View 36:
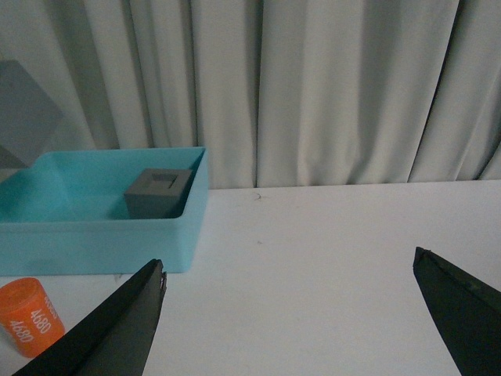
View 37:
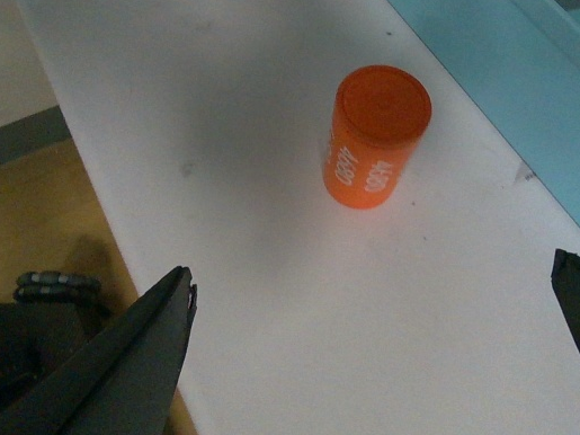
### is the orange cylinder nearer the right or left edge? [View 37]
right

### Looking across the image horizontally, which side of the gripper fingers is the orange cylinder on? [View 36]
left

